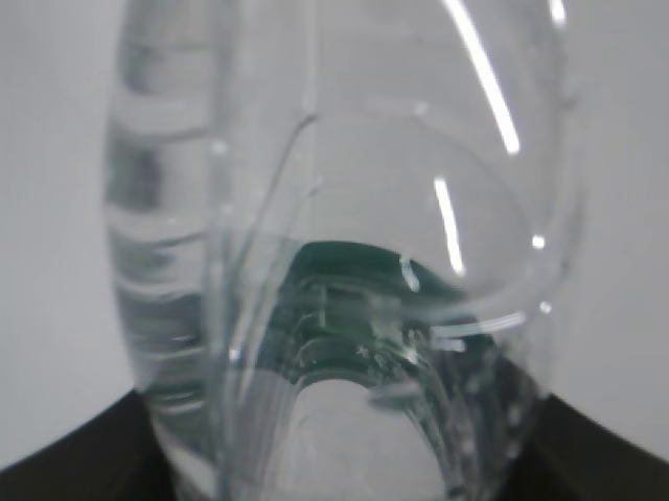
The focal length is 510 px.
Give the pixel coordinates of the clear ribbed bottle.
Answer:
(336, 261)

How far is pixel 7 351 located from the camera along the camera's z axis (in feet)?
0.647

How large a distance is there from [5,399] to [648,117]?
27.6 cm

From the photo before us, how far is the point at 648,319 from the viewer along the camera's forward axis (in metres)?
0.211

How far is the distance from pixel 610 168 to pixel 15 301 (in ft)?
0.808

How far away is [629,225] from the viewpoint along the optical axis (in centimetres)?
21.7

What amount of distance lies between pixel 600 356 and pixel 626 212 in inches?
2.44

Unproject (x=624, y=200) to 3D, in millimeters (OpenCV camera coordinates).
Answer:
(122, -13, 218)

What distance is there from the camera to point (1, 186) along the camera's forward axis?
7.55 inches

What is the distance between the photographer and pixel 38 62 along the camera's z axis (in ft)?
0.640

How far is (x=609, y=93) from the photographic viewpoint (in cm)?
22.0

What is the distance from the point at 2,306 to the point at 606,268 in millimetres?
244

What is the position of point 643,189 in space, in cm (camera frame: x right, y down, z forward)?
(12.6, -1.7, 21.3)

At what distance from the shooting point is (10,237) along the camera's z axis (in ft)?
0.637

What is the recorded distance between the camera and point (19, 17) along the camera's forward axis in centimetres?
19.3
